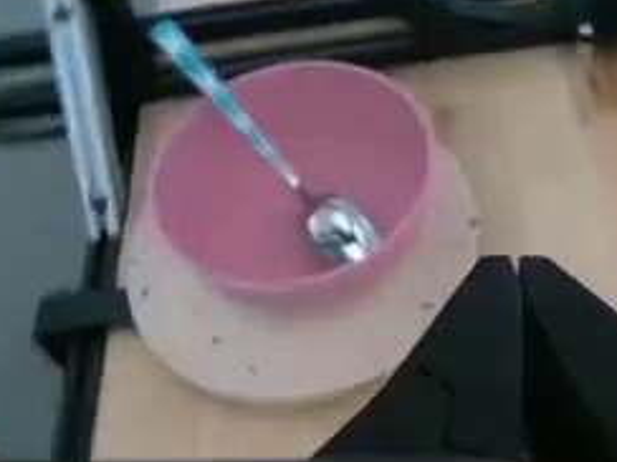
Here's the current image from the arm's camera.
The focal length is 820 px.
Question: between pixel (97, 87) and pixel (213, 228) which is further from camera
Answer: Pixel (97, 87)

Question: depth check: pixel (570, 362) beyond the spoon near (319, 208)? Yes or no?
Answer: No

Question: Camera-to-pixel (469, 8) range in centimeters?
Answer: Around 53.3cm

